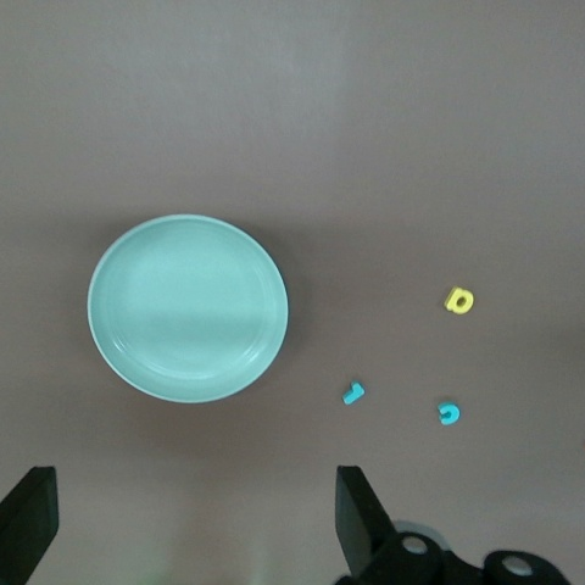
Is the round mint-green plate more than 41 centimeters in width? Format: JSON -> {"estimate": false}
